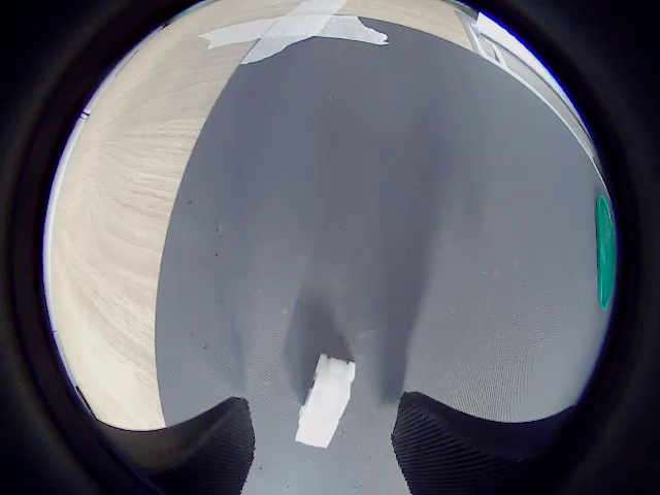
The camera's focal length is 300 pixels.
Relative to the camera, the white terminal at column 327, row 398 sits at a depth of 3.4 inches.
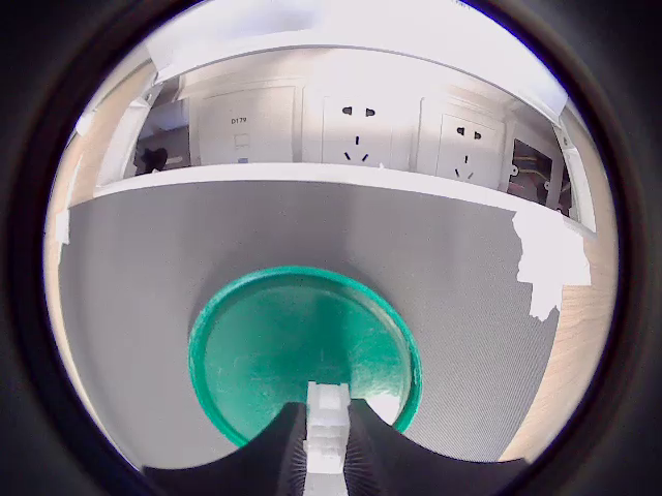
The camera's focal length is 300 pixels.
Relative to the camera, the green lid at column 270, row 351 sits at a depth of 3.6 inches.
